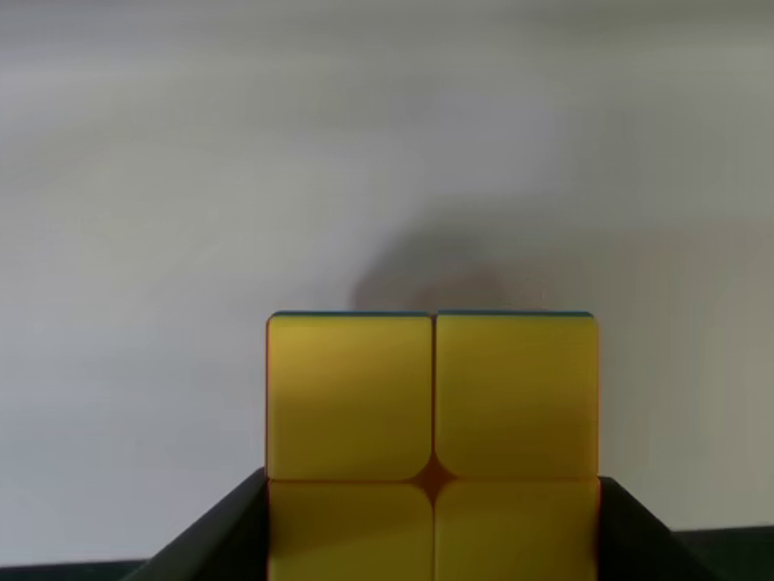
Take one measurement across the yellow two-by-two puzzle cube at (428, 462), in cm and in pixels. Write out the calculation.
Actual span ≈ 4.9 cm
Opposite edges: (266, 462), (595, 462)
Span in pixels = 595 − 266 = 329 px
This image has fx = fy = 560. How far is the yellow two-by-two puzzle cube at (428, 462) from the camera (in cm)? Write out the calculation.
Distance from the camera = focal length × actual span ÷ span in pixels = 560 × 4.9 ÷ 329 = 8.3 cm
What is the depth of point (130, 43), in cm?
16.4
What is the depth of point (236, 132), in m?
0.159
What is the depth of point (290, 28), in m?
0.166
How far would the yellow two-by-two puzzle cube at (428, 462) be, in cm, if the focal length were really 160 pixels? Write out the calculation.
Distance from the camera = focal length × actual span ÷ span in pixels = 160 × 4.9 ÷ 329 = 2.4 cm
